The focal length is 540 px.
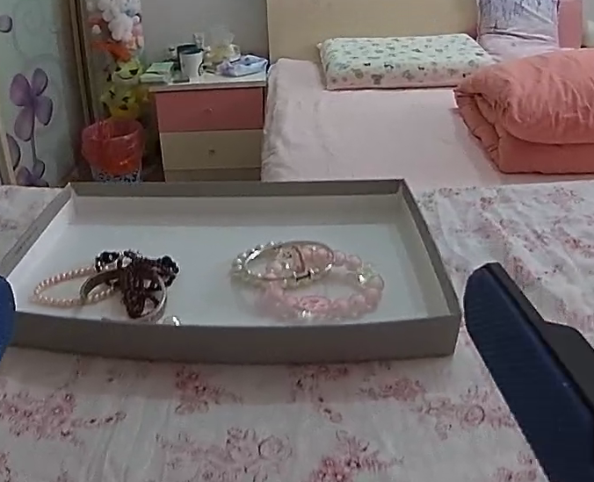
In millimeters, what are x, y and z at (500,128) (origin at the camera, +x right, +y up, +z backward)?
(535, 270, -1328)

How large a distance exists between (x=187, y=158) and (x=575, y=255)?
189.2 centimetres

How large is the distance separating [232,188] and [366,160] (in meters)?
0.911

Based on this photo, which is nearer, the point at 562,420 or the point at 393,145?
the point at 562,420

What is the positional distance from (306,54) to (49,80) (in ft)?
3.564

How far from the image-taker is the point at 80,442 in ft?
0.909

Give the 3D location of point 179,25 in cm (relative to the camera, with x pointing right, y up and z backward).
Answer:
(-51.4, 93.9, -221.2)

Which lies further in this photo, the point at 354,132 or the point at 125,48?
the point at 125,48

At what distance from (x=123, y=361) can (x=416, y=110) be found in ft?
4.880

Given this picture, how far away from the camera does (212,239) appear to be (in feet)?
1.552

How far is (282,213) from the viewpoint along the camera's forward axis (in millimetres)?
501

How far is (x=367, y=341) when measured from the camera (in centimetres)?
32.8

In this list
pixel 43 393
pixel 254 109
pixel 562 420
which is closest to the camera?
pixel 562 420

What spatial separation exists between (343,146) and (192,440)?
1.241 m

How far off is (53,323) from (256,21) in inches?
84.32

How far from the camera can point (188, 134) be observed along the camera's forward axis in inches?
82.80

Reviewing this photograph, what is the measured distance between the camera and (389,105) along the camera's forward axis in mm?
1699

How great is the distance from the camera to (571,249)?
0.434 m

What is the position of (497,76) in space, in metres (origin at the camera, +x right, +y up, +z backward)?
(0.536, 0.405, -1.311)

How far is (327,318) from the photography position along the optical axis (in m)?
0.374

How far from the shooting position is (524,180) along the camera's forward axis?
1228mm

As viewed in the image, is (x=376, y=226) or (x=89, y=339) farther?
(x=376, y=226)

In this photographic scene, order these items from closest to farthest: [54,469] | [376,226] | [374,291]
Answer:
[54,469] → [374,291] → [376,226]
